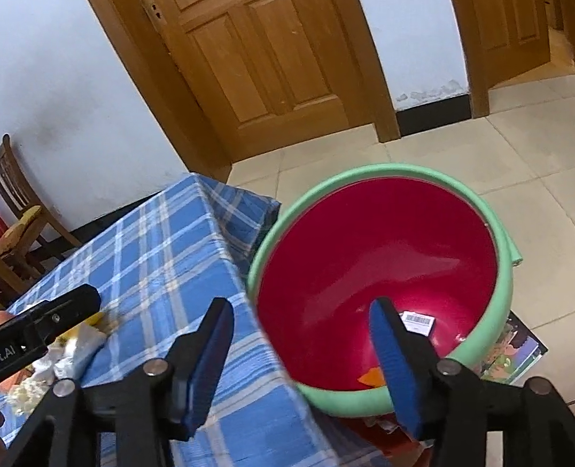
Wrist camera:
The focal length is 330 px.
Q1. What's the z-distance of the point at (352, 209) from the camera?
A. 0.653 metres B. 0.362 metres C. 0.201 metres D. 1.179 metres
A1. B

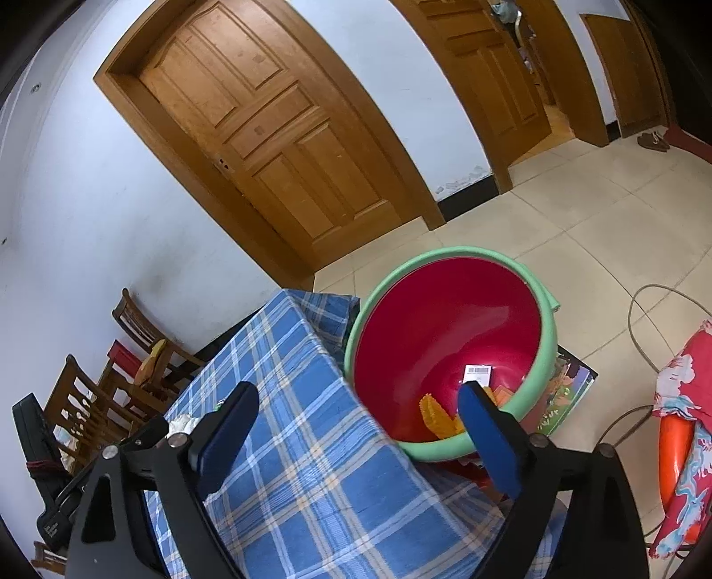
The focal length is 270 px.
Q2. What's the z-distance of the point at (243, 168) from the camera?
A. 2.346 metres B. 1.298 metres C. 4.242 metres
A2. B

